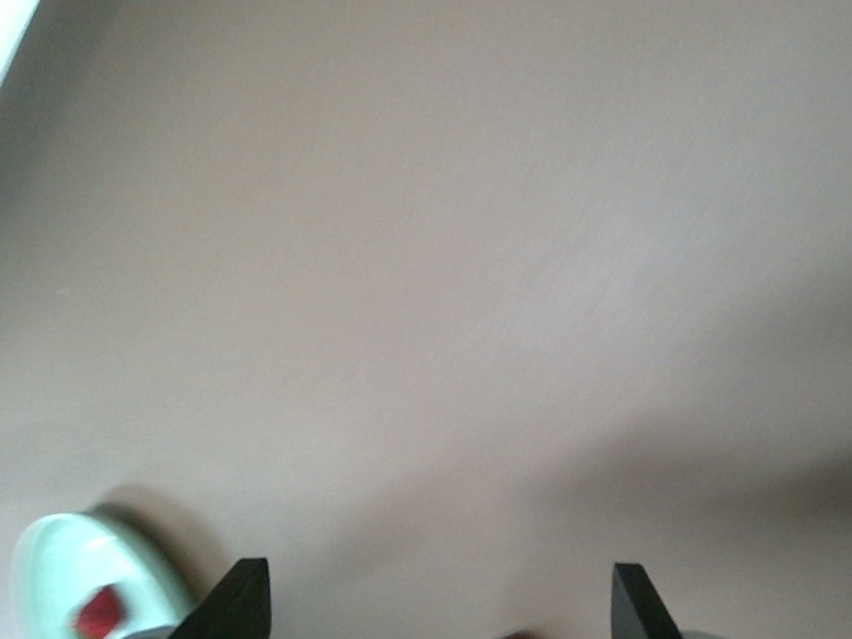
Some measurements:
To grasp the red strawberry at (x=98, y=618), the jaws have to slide left.
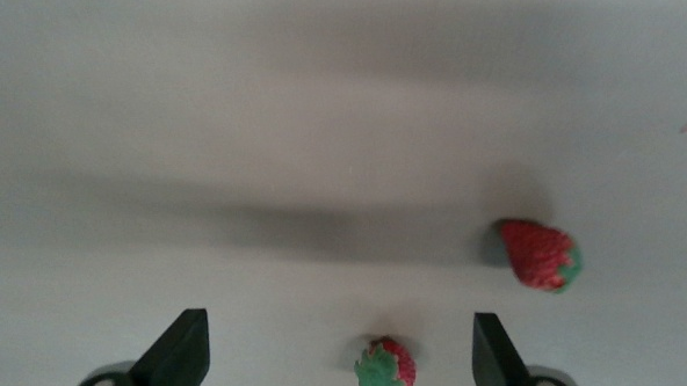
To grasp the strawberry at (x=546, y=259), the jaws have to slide right.
